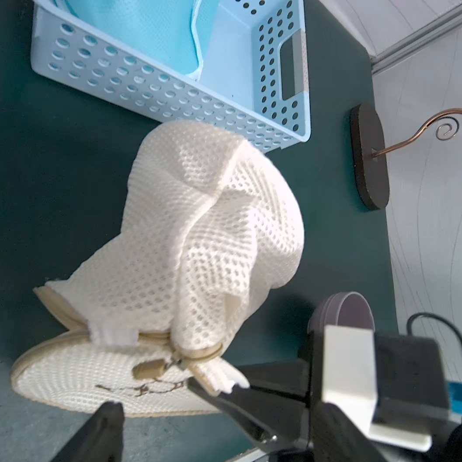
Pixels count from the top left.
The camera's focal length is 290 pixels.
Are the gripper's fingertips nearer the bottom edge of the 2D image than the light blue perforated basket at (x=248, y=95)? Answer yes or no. Yes
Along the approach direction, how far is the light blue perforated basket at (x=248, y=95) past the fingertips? 397 mm
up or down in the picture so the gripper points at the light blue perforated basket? Up
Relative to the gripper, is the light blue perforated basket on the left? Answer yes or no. No
